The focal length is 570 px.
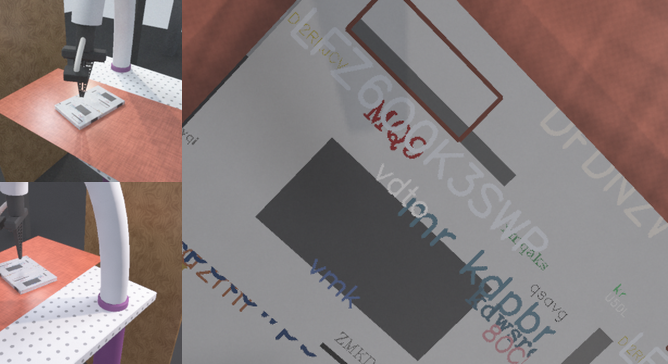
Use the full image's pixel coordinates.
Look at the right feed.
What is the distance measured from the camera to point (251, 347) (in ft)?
0.466

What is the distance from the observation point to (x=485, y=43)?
0.130 metres

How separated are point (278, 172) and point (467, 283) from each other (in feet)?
0.173

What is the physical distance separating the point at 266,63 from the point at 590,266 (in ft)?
0.299

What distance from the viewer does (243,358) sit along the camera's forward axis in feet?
0.468

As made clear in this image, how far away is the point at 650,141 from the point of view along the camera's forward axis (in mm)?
146

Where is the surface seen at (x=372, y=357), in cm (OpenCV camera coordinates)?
(-1.3, 4.4, 14.3)

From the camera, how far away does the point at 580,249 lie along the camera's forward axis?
13.8 centimetres

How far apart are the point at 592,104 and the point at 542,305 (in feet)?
0.174

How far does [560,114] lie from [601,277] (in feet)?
0.139

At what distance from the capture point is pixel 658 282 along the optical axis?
0.459ft

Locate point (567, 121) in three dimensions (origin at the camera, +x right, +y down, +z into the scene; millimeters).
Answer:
(34, -14, 133)

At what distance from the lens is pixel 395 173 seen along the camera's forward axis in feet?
0.443

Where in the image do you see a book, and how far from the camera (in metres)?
(390, 243), 0.138 metres

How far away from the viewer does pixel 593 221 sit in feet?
0.450
